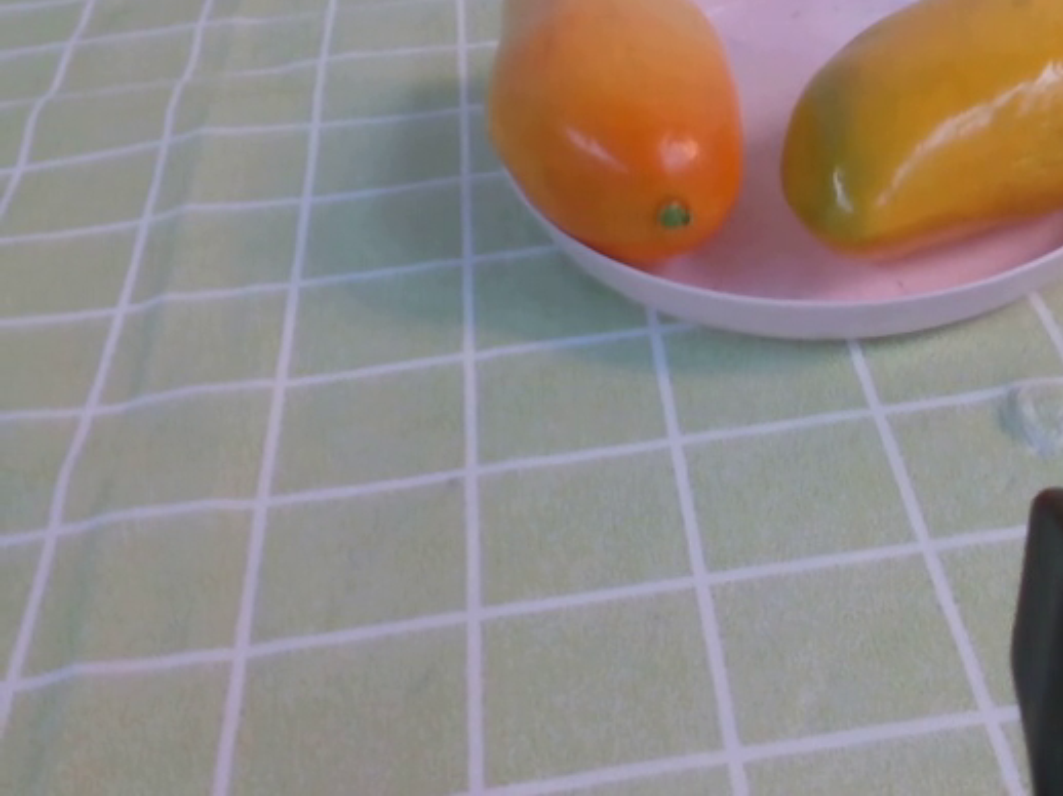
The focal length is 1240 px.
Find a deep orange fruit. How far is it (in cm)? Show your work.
Position in the image: (610, 99)
Opposite edges: (489, 108), (739, 108)
Apparent size = 739 - 489 = 250 px
True size ≈ 6.3 cm
Distance = focal length · true size / apparent size = 1240 · 6.3 / 250 = 31.2 cm
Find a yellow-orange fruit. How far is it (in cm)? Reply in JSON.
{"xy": [986, 99], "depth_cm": 27.9}
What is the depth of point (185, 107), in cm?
42.0
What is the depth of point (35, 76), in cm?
44.7
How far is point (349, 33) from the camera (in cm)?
44.6
